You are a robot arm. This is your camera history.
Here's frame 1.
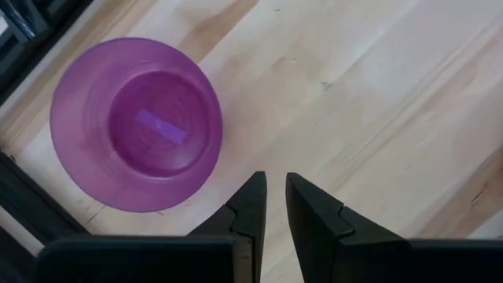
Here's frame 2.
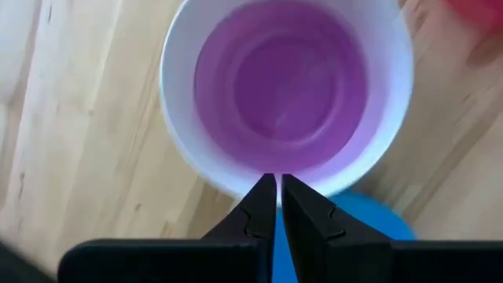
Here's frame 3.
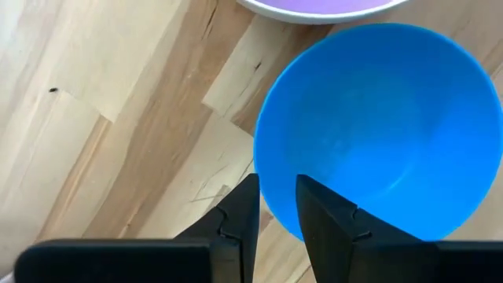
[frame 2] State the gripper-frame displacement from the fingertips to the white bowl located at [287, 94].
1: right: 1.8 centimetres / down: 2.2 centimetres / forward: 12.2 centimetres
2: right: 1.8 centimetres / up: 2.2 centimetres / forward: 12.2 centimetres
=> 2
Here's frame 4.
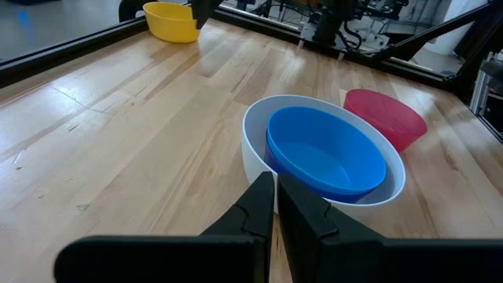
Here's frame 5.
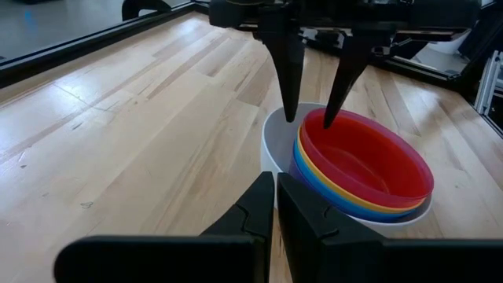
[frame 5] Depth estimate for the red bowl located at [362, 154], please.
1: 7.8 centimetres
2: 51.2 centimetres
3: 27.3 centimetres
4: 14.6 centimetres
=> 3
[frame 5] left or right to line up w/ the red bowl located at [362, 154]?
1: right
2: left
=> 1
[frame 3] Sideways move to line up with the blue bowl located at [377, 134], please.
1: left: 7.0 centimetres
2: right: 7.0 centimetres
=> 2
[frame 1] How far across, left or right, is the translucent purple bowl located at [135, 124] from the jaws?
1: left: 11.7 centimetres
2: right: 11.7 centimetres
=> 1
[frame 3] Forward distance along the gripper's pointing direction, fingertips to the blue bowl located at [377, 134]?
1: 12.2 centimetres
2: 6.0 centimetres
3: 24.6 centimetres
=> 2
